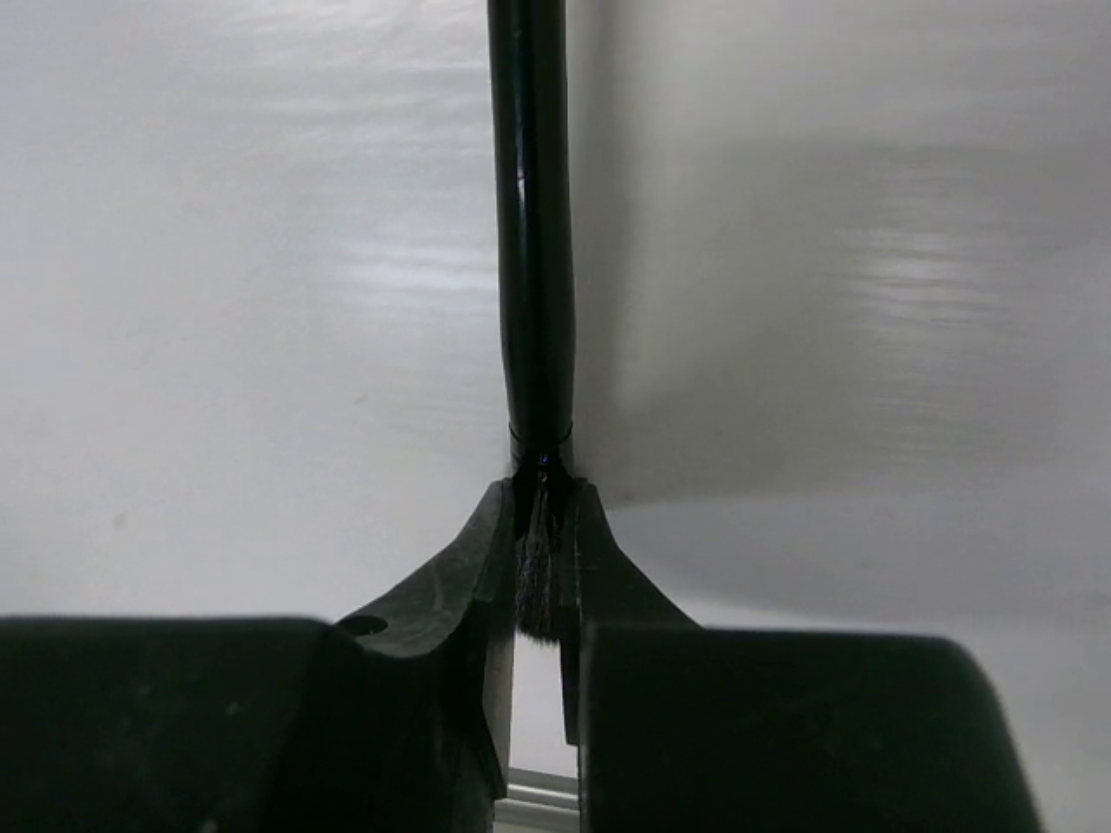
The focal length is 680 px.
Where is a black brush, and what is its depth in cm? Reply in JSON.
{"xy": [526, 26], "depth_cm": 8.7}
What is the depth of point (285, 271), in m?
0.127
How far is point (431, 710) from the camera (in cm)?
5.0
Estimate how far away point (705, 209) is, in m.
0.105
